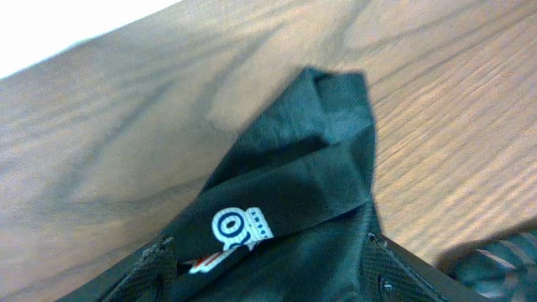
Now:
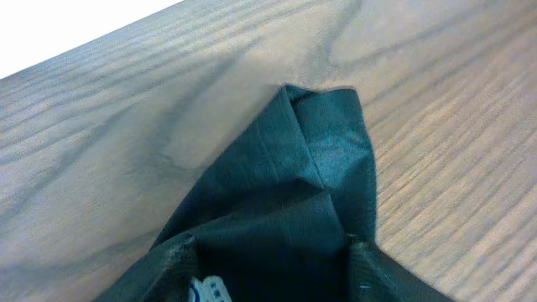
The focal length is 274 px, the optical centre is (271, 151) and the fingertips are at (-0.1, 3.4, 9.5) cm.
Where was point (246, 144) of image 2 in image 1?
[276, 113]
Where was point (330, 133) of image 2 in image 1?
[342, 107]
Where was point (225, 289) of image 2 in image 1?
[262, 216]
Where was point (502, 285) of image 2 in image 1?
[462, 226]
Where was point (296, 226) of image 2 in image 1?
[321, 172]
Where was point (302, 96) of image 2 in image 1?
[320, 77]
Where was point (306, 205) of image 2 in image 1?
[328, 157]
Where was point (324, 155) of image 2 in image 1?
[338, 123]
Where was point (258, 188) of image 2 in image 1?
[284, 147]
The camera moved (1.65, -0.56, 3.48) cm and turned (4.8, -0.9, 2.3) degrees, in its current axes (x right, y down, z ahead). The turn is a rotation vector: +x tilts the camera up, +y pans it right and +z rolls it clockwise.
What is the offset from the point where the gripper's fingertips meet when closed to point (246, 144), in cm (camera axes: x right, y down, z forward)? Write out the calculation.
Match in image 1: (276, 113)
Lens distortion: small
Corrected for the turn = (276, 113) rotated by (-4.8, 0.9, -2.3) degrees = (279, 136)
Shift in x = 279 - 246 = 33 px
Pixels from centre = 279 - 271 = 8 px
Depth = (focal length * move right - pixels from centre * move ahead) / shift = (274 * 1.65 - 8 * 3.48) / 33 = (452.1 - 27.84) / 33 = 424.26 / 33 = 12.9 cm
Right of the camera = (x - centre x) * depth / focal length = (246 - 271) * 12.9 / 274 = -1.2 cm
Down from the camera = (y - centre y) * depth / focal length = (144 - 151) * 12.9 / 274 = -0.3 cm
From the fingertips = (right, down, depth) - fingertips = (-1.2, -0.3, 12.9) - (-0.1, 3.4, 9.5) = (-1.1, -3.7, 3.4) cm
Between the fingers? no
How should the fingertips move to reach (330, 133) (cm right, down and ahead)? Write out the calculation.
Match in image 1: (342, 107)
Lens distortion: small
Corrected for the turn = (342, 107) rotated by (-4.8, 0.9, -2.3) degrees = (344, 127)
Shift in x = 344 - 330 = 14 px
Pixels from centre = 344 - 271 = 73 px
Depth = (focal length * move right - pixels from centre * move ahead) / shift = (274 * 1.65 - 73 * 3.48) / 14 = (452.1 - 254.04) / 14 = 198.06 / 14 = 14.1 cm
Right of the camera = (x - centre x) * depth / focal length = (330 - 271) * 14.1 / 274 = 3.0 cm
Down from the camera = (y - centre y) * depth / focal length = (133 - 151) * 14.1 / 274 = -0.9 cm
From the fingertips = (right, down, depth) - fingertips = (3.0, -0.9, 14.1) - (-0.1, 3.4, 9.5) = (3.1, -4.3, 4.6) cm
Between the fingers? no
